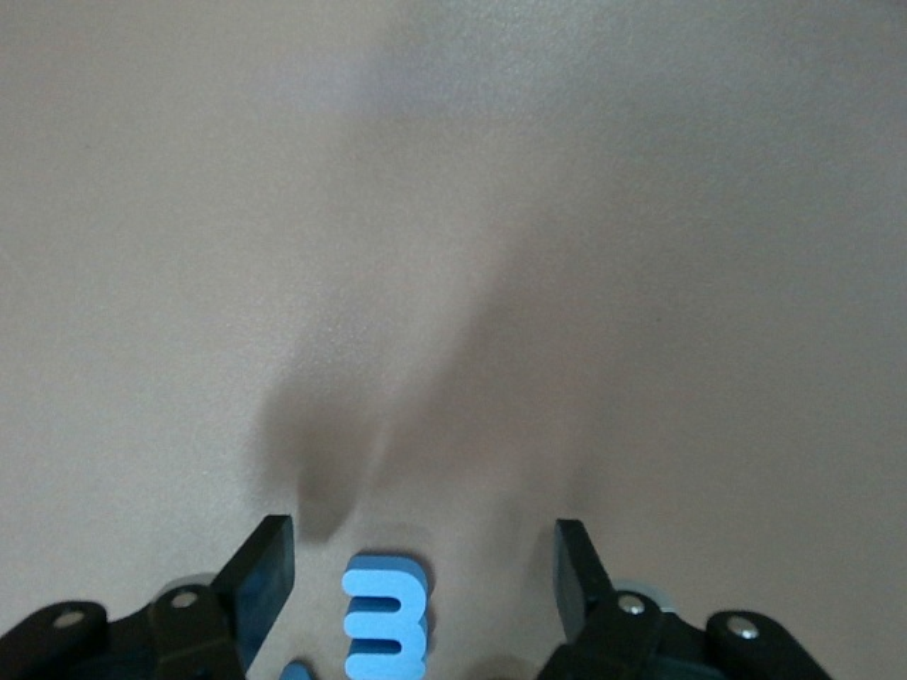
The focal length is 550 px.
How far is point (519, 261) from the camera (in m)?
0.148
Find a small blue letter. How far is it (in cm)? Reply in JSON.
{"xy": [386, 624], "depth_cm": 15.9}
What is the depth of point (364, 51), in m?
0.140
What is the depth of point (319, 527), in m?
0.162
